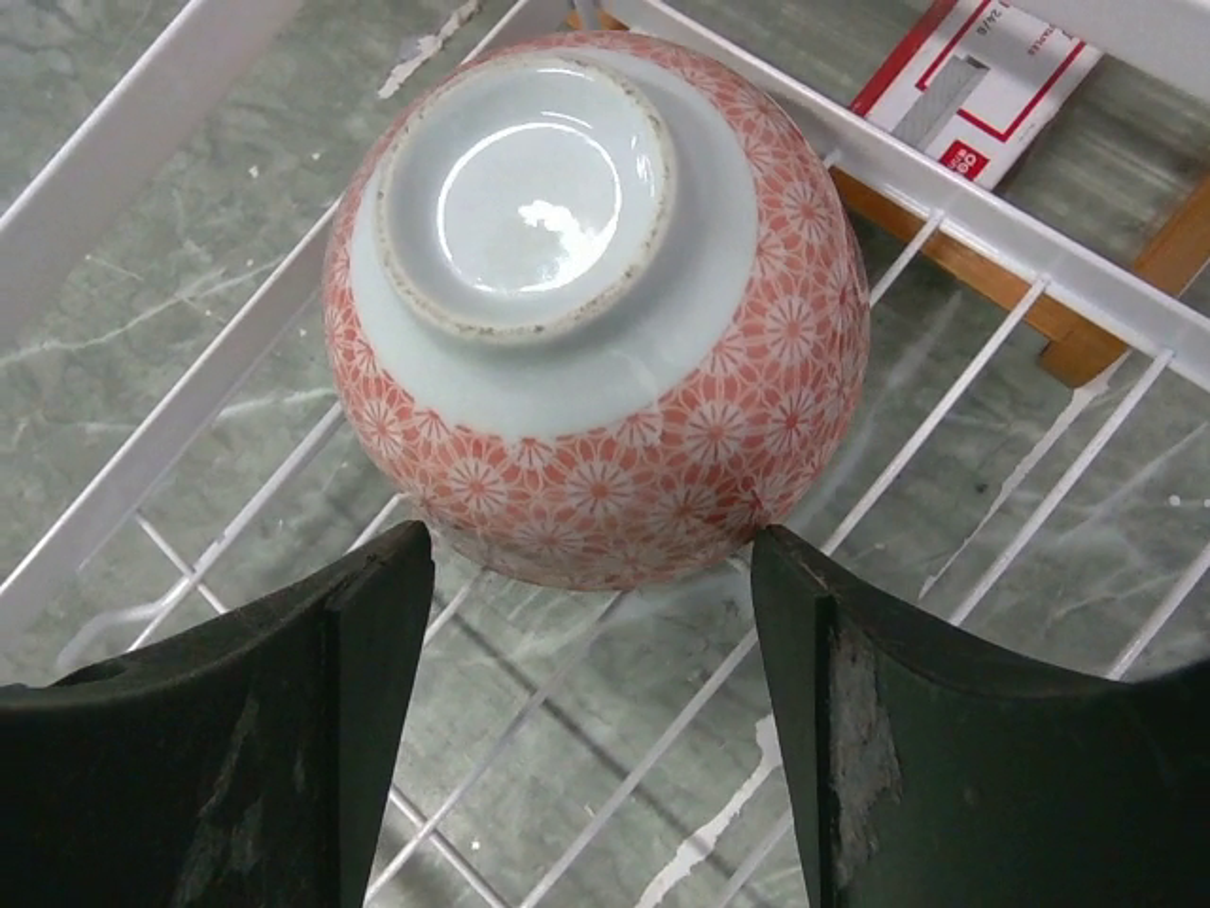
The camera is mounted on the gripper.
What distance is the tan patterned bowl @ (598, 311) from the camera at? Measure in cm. Around 10.6 cm
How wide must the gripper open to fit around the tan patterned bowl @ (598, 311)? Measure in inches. Around 3.7 in
